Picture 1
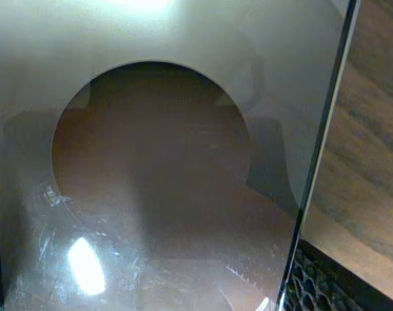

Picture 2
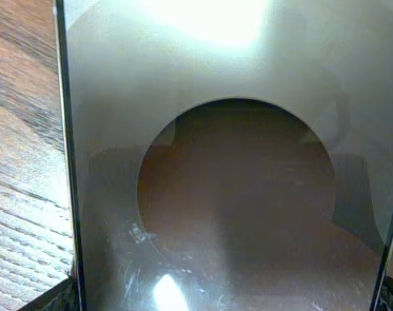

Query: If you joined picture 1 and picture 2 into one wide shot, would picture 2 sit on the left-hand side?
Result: yes
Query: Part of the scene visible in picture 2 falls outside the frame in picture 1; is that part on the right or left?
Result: left
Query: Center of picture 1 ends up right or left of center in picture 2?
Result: right
